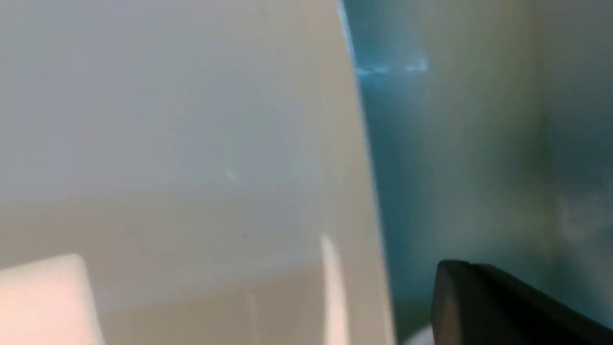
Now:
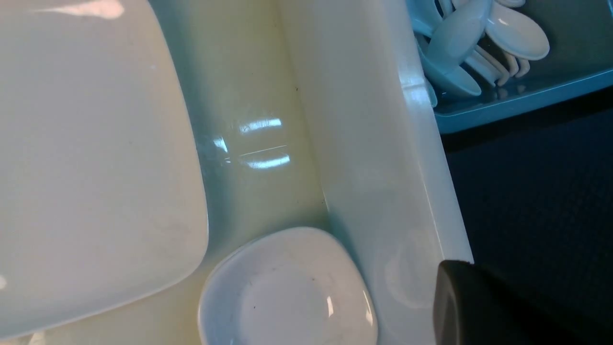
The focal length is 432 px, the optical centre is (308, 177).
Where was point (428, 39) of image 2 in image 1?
out of view
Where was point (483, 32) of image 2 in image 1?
out of view
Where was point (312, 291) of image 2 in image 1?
out of view
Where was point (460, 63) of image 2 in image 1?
out of view
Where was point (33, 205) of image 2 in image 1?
out of view
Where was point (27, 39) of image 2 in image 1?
out of view
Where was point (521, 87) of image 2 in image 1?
out of view
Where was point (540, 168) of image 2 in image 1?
out of view
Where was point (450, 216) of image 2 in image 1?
out of view
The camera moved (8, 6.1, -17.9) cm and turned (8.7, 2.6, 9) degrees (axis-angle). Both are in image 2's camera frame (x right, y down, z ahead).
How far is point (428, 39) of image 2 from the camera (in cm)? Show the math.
In image 1: out of view, so can't triangulate
Depth ≈ 40.0 cm
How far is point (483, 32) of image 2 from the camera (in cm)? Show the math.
In image 1: out of view, so can't triangulate
Depth ≈ 40.3 cm
